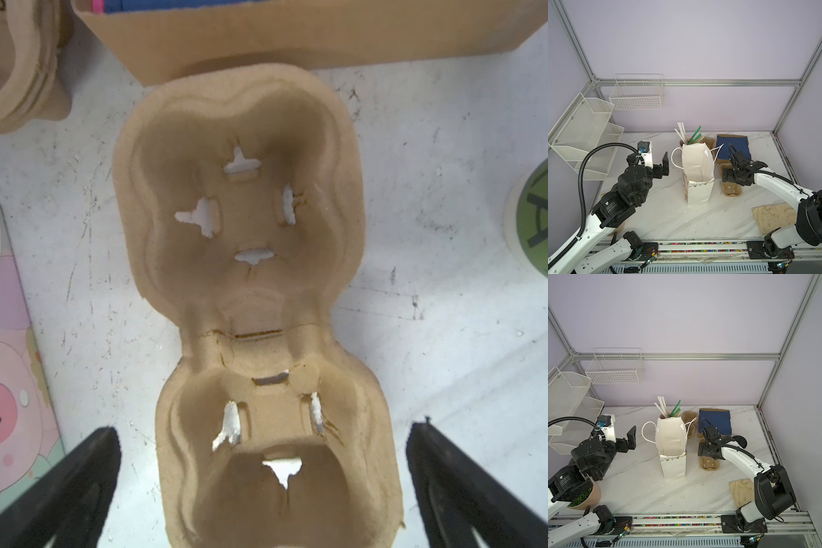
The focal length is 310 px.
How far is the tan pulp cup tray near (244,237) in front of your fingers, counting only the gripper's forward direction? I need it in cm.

10.3

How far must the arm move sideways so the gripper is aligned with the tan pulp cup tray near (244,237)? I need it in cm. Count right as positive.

-0.7

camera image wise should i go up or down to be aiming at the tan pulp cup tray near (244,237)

up

